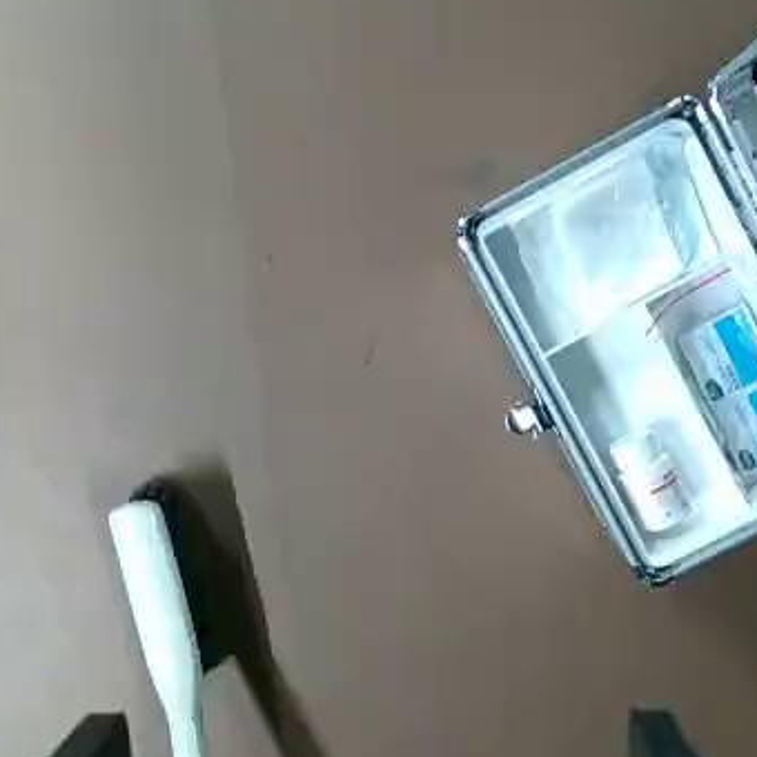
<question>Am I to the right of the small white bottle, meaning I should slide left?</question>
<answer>no</answer>
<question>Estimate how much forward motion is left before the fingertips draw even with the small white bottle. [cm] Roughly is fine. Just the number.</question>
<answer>37</answer>
